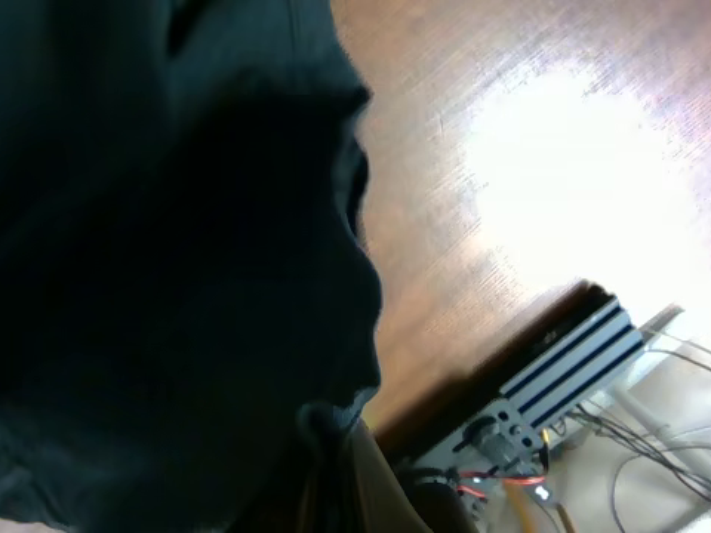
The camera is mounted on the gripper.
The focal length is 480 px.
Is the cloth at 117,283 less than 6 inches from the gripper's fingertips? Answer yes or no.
no
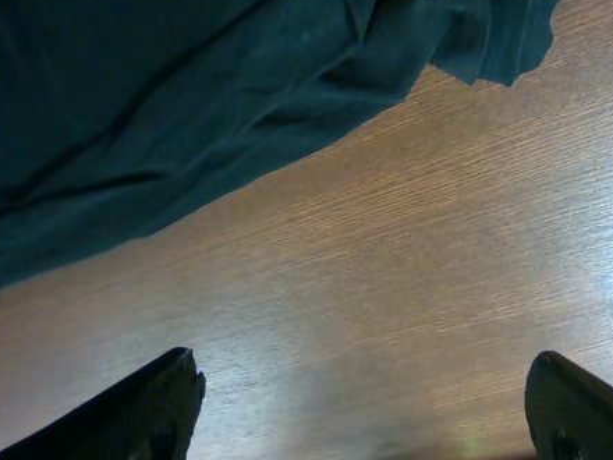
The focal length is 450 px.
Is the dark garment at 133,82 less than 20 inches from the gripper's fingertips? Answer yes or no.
yes
